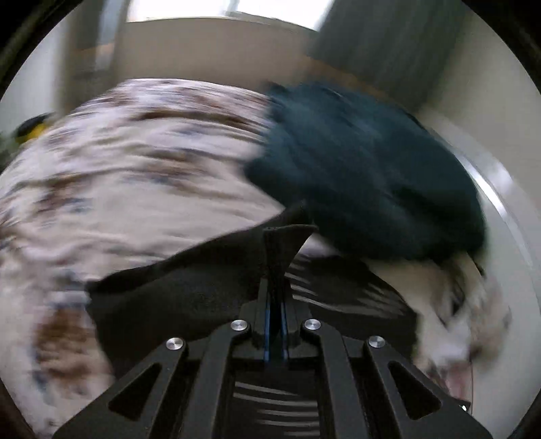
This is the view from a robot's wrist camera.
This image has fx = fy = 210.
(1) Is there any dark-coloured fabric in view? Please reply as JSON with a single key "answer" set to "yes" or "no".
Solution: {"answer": "yes"}
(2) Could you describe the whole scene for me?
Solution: Dark clothes or cloths lie on a bed-like surface covered with a pale, brown-patterned fabric, and a dark teal bundle sits towards the back. A dark gripper reaches in from the bottom and seems to be holding up a piece of black cloth. The edges of the view are blurry, with pale areas at the top and right.
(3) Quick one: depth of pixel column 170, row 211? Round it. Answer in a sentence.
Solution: Pixel column 170, row 211 sits about 14 in away.
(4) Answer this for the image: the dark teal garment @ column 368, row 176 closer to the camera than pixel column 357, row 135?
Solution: Yes.
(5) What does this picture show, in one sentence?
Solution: A dark gripper appears to be lifting black fabric from a surface spread with a pale patterned cover, with a dark teal bundle of cloth behind it.
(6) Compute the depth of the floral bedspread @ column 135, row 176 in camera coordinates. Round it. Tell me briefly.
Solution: Roughly 14 in.
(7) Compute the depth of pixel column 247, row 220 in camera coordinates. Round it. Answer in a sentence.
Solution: That's 16 in.
